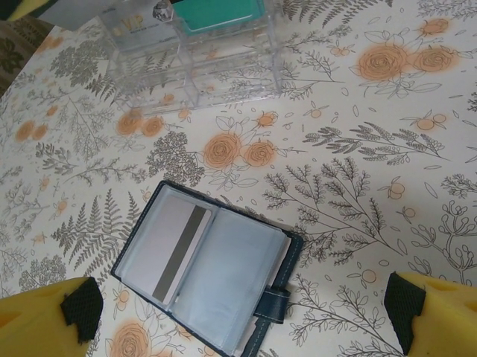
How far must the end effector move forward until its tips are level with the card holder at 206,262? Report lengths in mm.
118 mm
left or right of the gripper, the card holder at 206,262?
Left
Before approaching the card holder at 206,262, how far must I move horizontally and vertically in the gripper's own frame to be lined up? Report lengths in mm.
Left: 29 mm; down: 92 mm
